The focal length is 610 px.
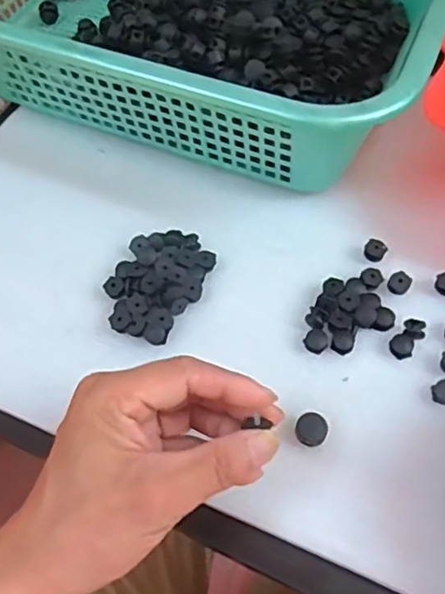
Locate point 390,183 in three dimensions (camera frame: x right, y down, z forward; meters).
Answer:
(0.122, -0.083, 0.445)

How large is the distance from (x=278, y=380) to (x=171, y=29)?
308 millimetres

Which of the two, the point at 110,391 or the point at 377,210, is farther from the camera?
the point at 377,210

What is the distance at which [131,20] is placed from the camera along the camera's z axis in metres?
0.480

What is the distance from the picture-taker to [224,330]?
0.379m

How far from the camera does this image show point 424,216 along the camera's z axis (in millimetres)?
425

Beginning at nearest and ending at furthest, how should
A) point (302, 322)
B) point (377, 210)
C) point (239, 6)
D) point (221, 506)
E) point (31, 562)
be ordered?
point (31, 562) < point (221, 506) < point (302, 322) < point (377, 210) < point (239, 6)

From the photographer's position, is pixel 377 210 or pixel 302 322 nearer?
pixel 302 322

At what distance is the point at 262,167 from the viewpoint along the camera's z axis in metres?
0.410

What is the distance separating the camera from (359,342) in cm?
37.2

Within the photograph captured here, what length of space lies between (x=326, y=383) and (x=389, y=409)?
0.124 ft

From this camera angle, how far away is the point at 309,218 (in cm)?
42.3

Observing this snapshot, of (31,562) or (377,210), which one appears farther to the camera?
(377,210)

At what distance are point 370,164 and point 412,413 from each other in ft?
0.644

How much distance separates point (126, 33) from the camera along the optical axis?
0.479 m

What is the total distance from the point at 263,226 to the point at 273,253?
0.93 inches

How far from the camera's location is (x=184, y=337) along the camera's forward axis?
1.227ft

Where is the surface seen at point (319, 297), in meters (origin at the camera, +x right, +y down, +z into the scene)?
(0.060, 0.000, 0.380)

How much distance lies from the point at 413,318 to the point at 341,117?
0.128 metres

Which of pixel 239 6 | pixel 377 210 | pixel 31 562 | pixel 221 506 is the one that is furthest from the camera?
pixel 239 6

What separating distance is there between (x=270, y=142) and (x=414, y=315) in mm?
140

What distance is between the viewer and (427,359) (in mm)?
366

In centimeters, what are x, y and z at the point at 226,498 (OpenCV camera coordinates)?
(0.2, 10.5, 32.2)
